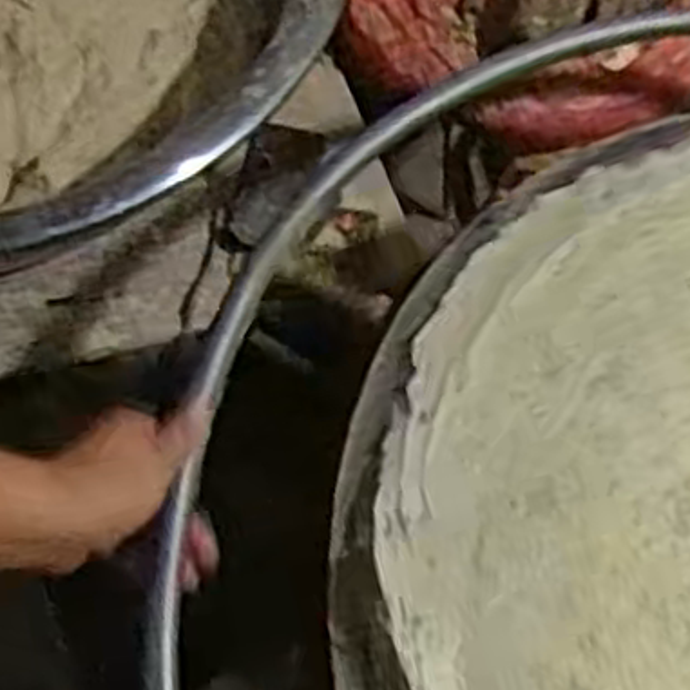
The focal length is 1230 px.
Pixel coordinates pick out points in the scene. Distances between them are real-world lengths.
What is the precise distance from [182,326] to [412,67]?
0.282 meters

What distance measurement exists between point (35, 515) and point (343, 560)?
0.543 feet

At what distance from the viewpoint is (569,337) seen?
69.8 cm

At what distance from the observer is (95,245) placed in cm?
90.8

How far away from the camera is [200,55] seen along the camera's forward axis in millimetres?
885

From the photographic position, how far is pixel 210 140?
2.526 ft

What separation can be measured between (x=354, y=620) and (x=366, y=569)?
0.084 feet

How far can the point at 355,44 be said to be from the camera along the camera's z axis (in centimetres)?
98.1

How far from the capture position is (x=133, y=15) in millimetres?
944

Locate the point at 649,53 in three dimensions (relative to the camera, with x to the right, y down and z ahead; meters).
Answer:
(0.238, -0.232, 0.994)

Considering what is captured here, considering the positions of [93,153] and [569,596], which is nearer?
[569,596]

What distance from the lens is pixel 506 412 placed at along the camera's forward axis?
2.200 feet

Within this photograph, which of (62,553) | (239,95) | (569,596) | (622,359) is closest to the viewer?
(62,553)

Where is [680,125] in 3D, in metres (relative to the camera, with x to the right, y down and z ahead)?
(0.205, -0.137, 0.785)

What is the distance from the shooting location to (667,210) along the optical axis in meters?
0.744

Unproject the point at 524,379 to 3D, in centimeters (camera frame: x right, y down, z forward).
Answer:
(9.4, 1.7, 68.1)

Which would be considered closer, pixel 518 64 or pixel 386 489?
pixel 386 489

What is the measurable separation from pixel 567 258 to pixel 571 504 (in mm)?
147

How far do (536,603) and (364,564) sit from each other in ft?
0.277

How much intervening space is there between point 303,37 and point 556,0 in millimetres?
261

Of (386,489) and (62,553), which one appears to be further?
(386,489)

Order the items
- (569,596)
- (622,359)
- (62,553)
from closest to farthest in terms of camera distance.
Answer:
(62,553)
(569,596)
(622,359)

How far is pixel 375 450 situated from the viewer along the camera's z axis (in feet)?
2.121
